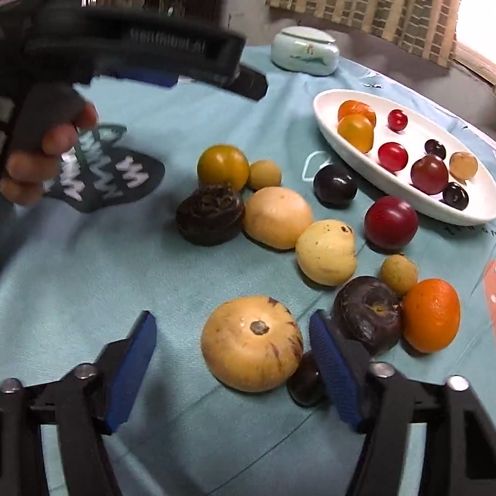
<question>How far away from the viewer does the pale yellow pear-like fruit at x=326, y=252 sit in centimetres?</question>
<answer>14.7 cm</answer>
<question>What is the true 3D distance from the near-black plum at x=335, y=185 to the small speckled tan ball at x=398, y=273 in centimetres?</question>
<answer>8.4 cm</answer>
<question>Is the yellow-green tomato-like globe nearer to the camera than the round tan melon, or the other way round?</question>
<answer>the round tan melon</answer>
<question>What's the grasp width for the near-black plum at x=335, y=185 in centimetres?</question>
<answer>3.5 cm</answer>
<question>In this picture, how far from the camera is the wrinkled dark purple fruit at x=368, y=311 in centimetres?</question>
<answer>13.4 cm</answer>
